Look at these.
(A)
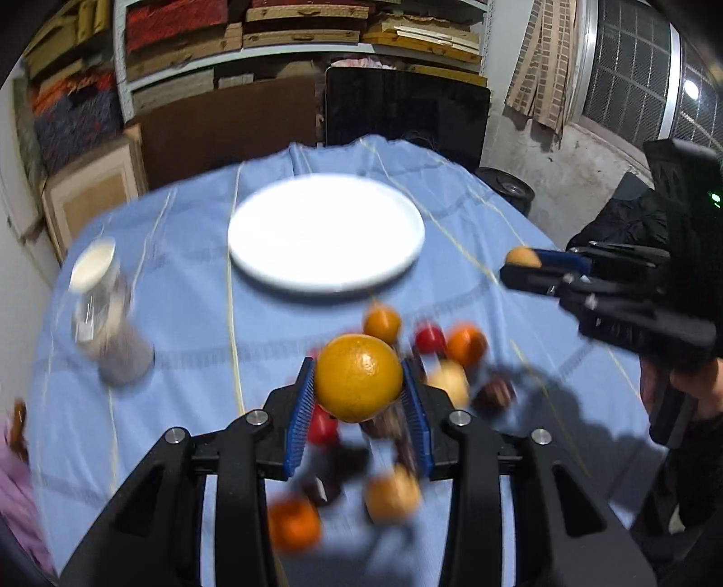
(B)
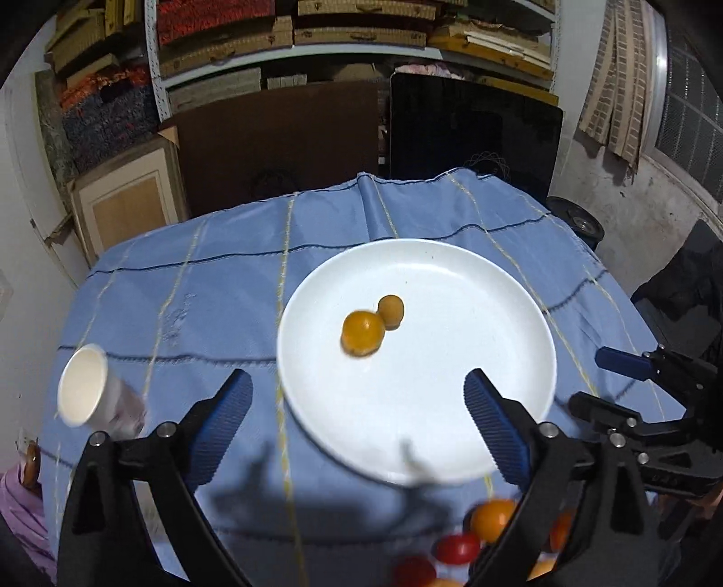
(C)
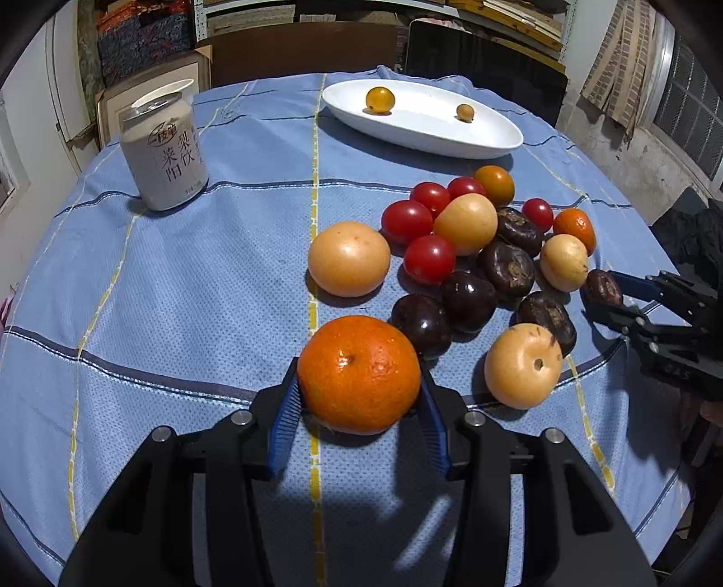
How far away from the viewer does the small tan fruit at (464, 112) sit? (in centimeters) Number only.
31.2
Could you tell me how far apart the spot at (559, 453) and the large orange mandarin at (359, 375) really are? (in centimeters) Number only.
6.8
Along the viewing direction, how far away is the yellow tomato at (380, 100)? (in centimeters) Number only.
27.7
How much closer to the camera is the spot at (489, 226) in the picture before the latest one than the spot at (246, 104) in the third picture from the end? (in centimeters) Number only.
52.5
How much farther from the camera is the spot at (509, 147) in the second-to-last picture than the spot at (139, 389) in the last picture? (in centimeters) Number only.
94.4
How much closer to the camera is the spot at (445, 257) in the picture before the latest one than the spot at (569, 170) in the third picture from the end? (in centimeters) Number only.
72.3
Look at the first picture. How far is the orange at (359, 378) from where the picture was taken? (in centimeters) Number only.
10.1
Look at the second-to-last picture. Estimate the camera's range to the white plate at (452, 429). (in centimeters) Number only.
20.0
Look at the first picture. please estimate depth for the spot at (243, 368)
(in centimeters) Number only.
23.8
